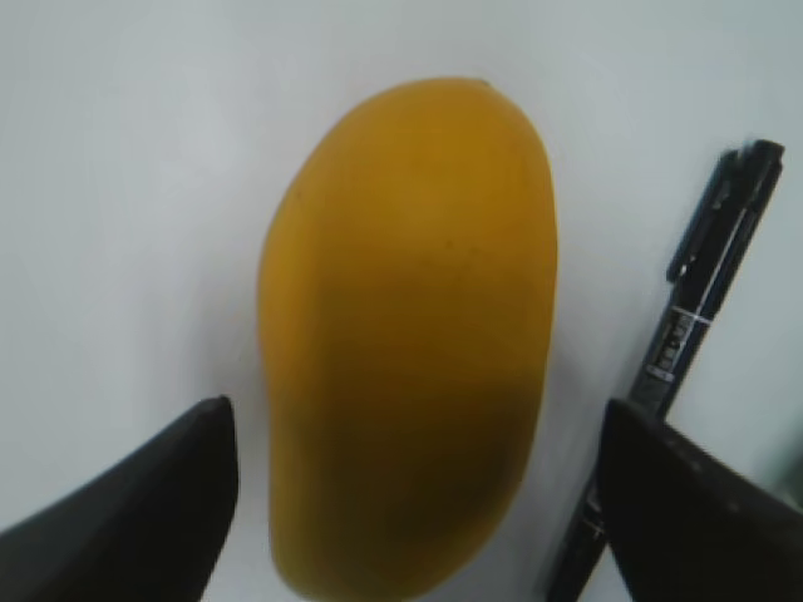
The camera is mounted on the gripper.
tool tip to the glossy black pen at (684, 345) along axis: 43 mm
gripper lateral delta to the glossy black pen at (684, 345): Right by 70 mm
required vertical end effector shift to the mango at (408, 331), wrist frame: Up by 25 mm
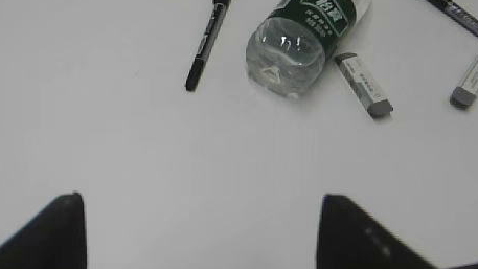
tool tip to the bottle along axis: 272 mm
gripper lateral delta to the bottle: Right by 85 mm
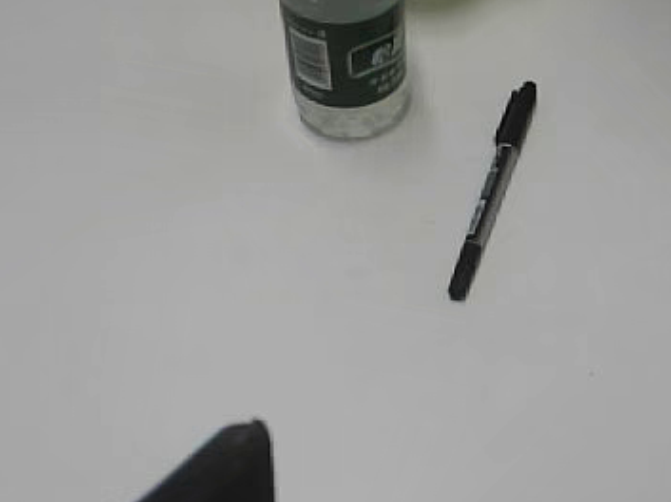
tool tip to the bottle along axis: 324 mm
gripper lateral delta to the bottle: Left by 60 mm
